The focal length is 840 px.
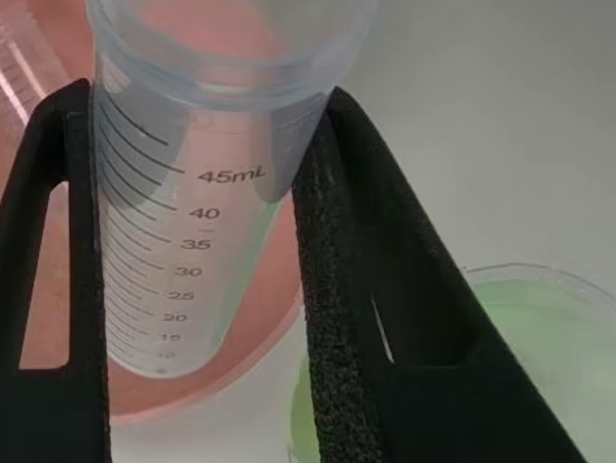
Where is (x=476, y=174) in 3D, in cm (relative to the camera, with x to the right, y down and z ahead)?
(6.5, -2.4, 36.0)

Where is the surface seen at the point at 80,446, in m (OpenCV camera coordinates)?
(-0.020, 0.019, 0.073)

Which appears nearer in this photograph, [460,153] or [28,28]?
[28,28]

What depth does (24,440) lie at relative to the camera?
72 mm

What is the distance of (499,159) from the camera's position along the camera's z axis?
0.364 m

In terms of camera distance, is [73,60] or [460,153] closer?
[73,60]

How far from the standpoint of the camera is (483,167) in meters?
0.362

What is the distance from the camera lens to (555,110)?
1.229 feet

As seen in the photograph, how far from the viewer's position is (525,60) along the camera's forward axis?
0.376 metres

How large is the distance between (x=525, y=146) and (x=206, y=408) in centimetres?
16.8

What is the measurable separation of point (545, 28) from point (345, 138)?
29.4cm

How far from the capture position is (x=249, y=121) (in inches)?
4.03

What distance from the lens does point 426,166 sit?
35.6 centimetres

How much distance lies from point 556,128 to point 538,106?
1.1cm

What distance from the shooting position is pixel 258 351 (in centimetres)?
24.5

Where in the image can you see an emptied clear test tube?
(212, 106)
